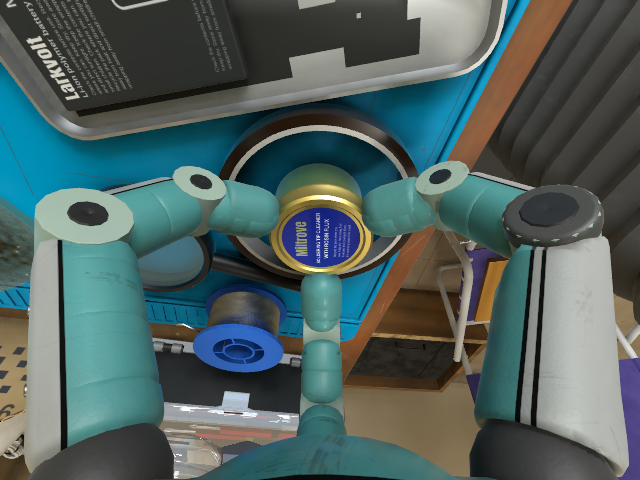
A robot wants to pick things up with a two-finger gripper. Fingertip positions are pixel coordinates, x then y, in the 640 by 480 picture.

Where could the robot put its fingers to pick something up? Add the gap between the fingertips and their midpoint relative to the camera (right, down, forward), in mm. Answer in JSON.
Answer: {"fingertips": [[175, 306], [303, 324]], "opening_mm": 76, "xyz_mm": [-47, 46, 191]}

